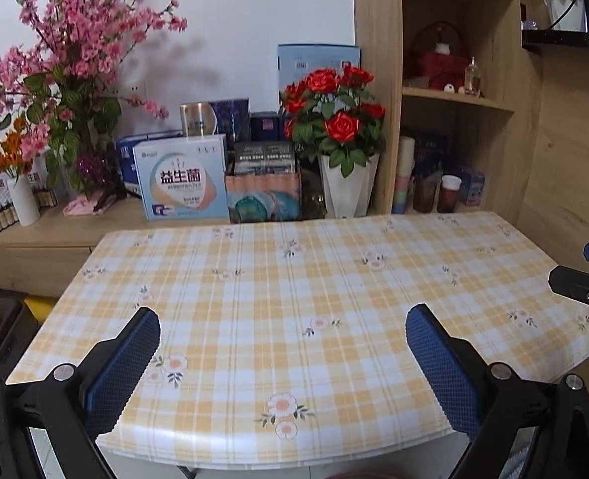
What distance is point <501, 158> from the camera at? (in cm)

79.2

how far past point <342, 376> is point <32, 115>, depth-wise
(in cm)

23.4

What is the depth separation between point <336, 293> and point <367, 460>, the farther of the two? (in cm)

10.3

